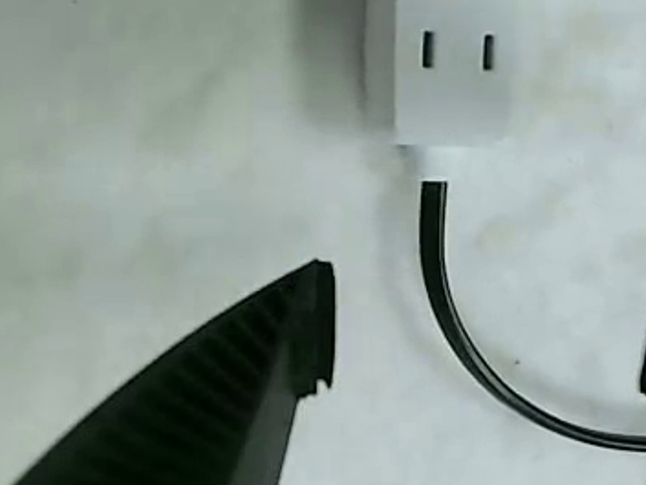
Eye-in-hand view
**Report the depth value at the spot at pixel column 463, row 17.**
Its depth is about 15.4 centimetres.

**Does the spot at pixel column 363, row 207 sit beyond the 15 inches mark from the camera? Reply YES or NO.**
NO

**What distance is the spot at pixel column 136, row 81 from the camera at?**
Close to 16.6 centimetres.

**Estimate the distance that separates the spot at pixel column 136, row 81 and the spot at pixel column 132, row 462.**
Approximately 9.2 centimetres.

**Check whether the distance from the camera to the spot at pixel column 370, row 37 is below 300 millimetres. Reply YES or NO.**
YES

